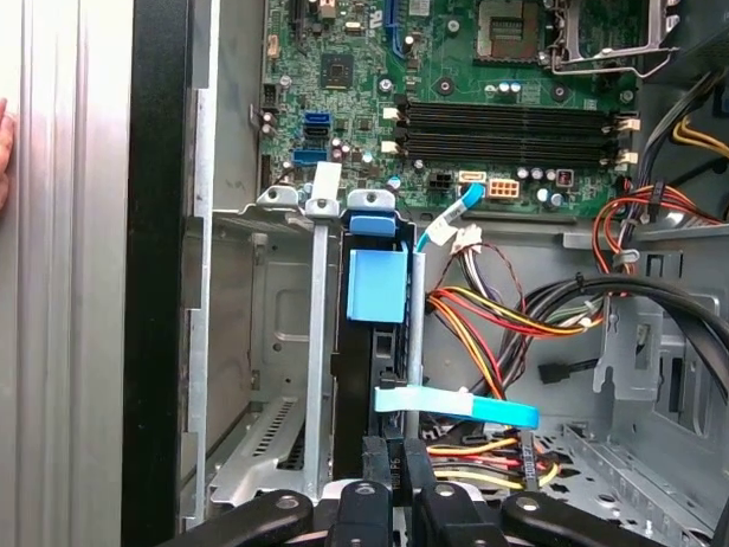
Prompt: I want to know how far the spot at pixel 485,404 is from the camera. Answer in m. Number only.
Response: 0.167

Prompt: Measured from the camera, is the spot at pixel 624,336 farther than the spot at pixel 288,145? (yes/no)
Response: No

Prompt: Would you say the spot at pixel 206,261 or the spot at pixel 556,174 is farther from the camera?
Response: spot at pixel 556,174

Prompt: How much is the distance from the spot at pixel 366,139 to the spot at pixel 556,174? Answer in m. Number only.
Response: 0.127

